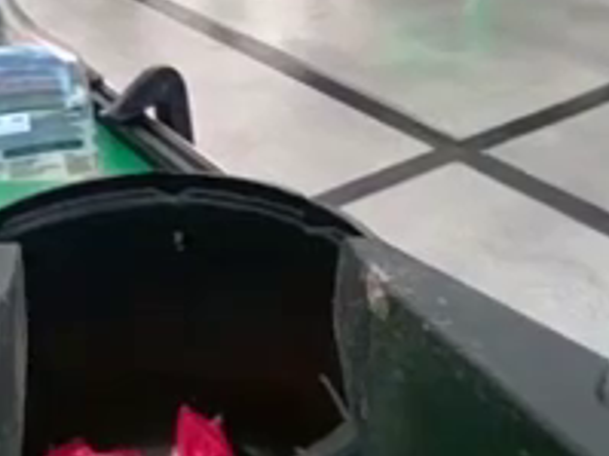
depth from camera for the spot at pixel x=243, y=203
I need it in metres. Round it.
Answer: 0.38 m
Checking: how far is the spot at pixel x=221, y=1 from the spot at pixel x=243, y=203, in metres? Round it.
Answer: 3.12 m
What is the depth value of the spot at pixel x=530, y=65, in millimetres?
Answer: 2819 mm
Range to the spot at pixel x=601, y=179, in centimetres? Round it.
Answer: 231 cm
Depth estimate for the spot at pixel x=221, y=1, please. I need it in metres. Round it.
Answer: 3.39 m
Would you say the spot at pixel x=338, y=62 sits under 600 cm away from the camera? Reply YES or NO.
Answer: YES
